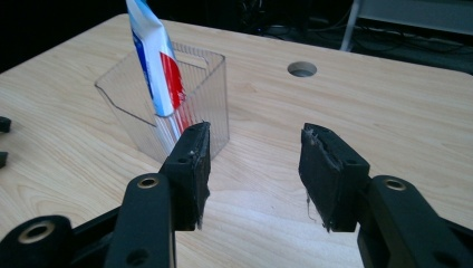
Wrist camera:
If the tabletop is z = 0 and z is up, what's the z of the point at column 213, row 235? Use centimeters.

roughly 0.0 centimeters

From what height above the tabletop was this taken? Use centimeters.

roughly 23.8 centimeters

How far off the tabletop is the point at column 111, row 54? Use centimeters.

roughly 0.0 centimeters

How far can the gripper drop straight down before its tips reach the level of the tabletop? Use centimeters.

roughly 15.1 centimeters

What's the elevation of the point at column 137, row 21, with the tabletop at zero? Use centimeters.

roughly 14.6 centimeters

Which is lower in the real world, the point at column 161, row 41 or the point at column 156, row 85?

the point at column 156, row 85

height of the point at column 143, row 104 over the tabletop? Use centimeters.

roughly 5.1 centimeters

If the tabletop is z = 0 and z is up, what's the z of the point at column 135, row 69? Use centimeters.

roughly 9.5 centimeters

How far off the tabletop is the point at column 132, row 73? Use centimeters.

roughly 9.4 centimeters

